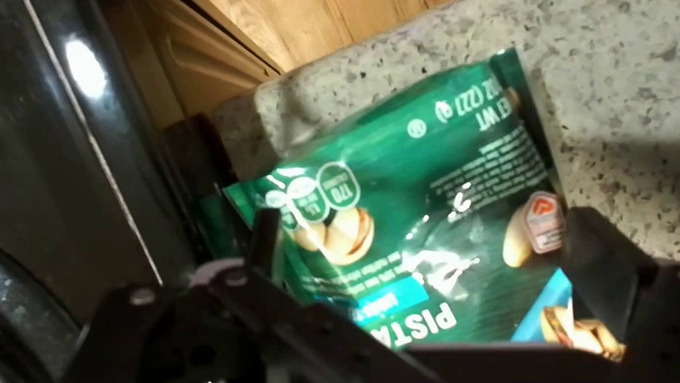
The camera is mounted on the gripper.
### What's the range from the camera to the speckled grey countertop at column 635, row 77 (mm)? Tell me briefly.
Somewhere near 214 mm.

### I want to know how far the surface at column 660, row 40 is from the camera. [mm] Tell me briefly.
Depth: 212 mm.

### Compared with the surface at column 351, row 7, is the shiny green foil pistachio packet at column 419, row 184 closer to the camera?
Yes

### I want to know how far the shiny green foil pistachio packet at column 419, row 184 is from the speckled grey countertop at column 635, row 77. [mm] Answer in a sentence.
They're about 115 mm apart.

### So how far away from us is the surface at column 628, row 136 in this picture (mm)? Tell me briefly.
Depth: 216 mm.

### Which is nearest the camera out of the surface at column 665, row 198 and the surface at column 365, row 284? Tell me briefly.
The surface at column 365, row 284.

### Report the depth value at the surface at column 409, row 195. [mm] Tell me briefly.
Around 164 mm.

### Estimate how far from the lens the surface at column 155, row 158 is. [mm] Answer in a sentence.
I'd say 160 mm.

